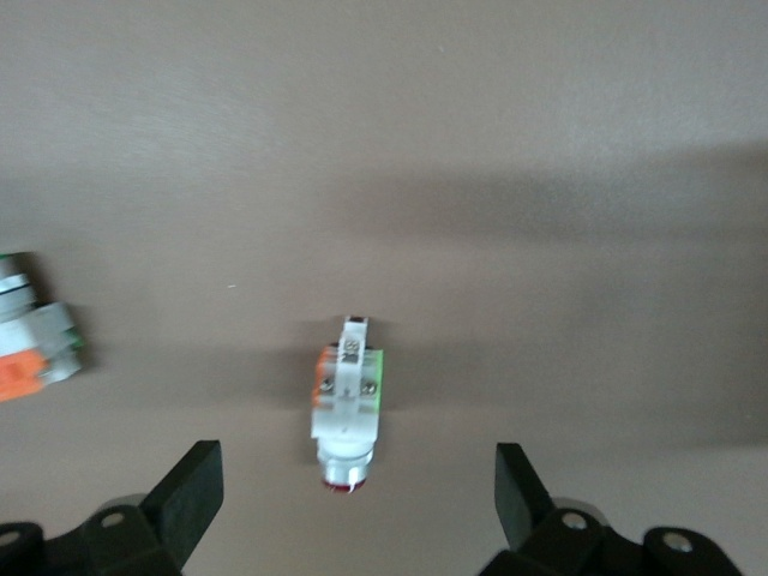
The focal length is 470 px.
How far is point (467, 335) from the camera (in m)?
0.246
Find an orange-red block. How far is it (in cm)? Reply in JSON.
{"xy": [30, 348], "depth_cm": 20.3}
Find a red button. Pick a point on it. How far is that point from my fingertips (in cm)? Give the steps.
Where the fingertips would meet: at (358, 468), depth ≈ 16.4 cm
Red button: at (347, 402), depth ≈ 21.1 cm
Ahead = object depth − fingertip depth = 21.1 − 16.4 = 4.7 cm
Right of the fingertips ≈ -0.8 cm
Down from the fingertips ≈ -1.3 cm
Distance = √(ahead² + right² + down²) = √(4.7² + (-0.8)² + (-1.3)²) = 4.9 cm
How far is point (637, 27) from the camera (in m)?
0.211
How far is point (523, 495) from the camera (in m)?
0.118
